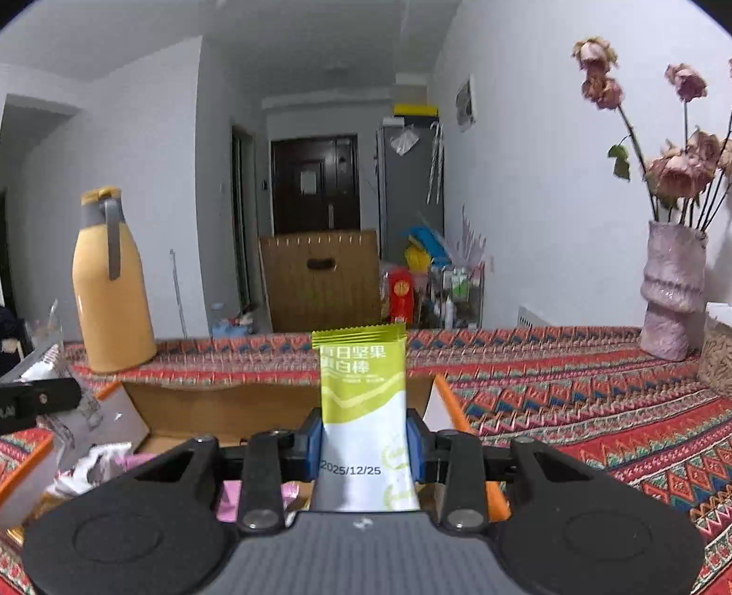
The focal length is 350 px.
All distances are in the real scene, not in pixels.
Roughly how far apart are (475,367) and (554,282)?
88.9cm

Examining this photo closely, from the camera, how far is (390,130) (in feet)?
9.20

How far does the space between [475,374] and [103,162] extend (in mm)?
3382

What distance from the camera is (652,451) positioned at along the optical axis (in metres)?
0.24

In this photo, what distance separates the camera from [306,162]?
455.9 centimetres

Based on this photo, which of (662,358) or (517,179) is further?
(517,179)

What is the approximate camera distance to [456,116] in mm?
2237

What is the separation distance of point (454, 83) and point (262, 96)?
290.2 centimetres

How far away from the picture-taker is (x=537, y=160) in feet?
3.96

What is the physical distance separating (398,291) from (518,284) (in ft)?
2.16

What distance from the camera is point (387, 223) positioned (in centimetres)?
296.7

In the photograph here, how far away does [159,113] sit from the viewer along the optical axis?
7.398ft

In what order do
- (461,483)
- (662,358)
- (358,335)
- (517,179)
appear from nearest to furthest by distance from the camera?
1. (461,483)
2. (358,335)
3. (662,358)
4. (517,179)

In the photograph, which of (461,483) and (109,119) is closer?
(461,483)

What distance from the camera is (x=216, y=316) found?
2867 millimetres

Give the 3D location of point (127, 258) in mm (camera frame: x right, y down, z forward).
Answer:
(-391, -74, 476)

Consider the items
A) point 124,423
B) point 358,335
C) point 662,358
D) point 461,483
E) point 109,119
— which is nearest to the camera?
point 461,483

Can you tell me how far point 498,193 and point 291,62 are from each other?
115.09 inches

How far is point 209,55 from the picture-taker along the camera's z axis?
7.709 feet

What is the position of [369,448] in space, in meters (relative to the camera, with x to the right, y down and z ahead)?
(0.001, 0.056, 0.121)

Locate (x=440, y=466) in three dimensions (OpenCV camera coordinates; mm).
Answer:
(22, 48, 90)

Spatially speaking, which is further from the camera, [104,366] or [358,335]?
[104,366]

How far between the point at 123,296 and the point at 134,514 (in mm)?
561
